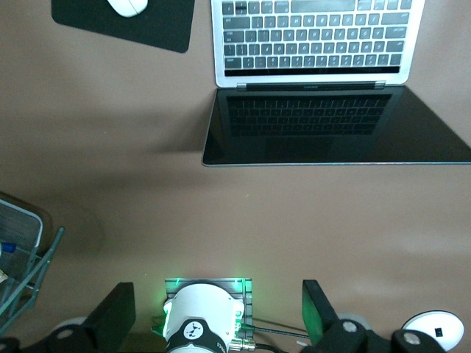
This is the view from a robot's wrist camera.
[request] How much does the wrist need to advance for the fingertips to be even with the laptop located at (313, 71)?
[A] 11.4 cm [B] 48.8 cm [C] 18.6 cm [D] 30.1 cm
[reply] D
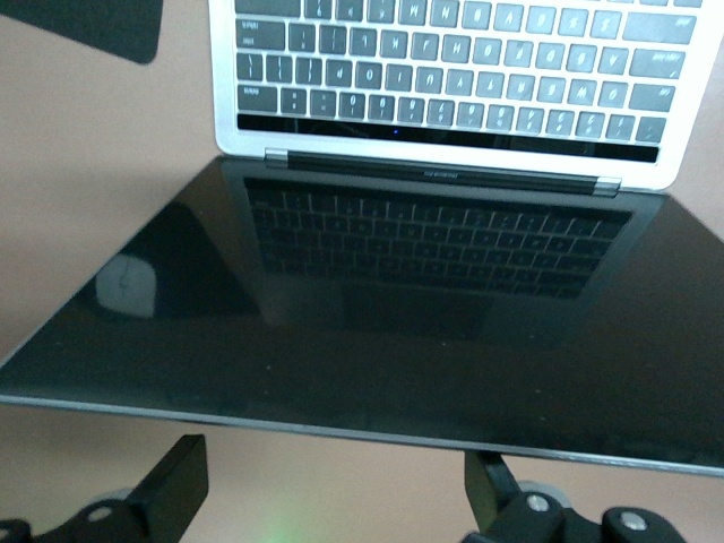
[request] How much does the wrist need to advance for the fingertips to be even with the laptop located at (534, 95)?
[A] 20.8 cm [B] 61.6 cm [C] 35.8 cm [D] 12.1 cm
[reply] D
